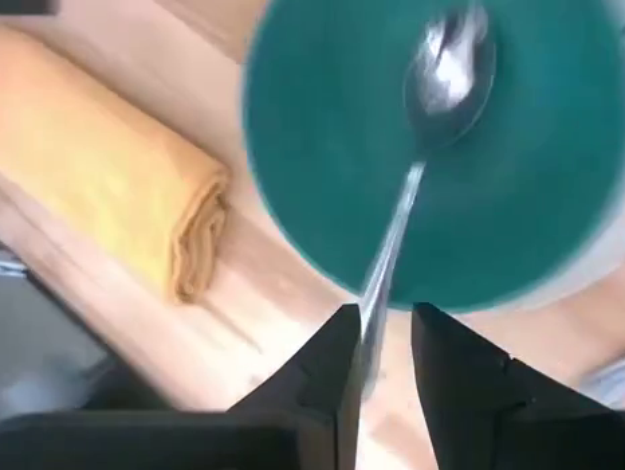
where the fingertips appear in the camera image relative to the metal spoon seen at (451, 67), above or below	below
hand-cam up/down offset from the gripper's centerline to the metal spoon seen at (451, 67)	0.061 metres up
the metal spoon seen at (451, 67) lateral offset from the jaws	0.036 metres right
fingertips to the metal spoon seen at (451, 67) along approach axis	0.110 metres
